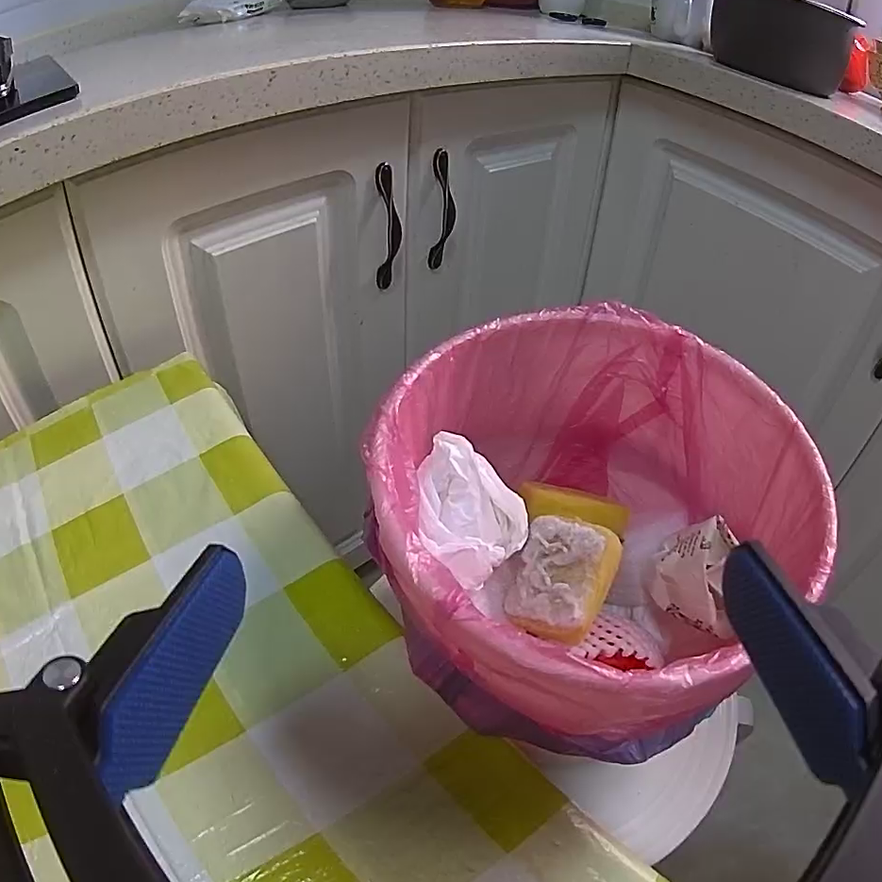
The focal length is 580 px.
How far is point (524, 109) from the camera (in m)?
0.554
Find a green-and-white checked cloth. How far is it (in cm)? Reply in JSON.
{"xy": [322, 812], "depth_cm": 19.4}
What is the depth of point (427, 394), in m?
0.319
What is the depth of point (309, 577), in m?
0.284
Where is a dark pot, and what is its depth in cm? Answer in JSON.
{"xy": [767, 33], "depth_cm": 46.9}
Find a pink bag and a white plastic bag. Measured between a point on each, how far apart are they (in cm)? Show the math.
Pink bag: pixel (605, 399), depth ≈ 38.9 cm
White plastic bag: pixel (474, 518), depth ≈ 27.8 cm
Offset across the image ≈ 10.3 cm
Depth offset = 38.9 - 27.8 = 11.1 cm
Distance = sqrt(offset across the image^2 + depth offset^2) = sqrt(10.3^2 + 11.1^2) = 15.1 cm
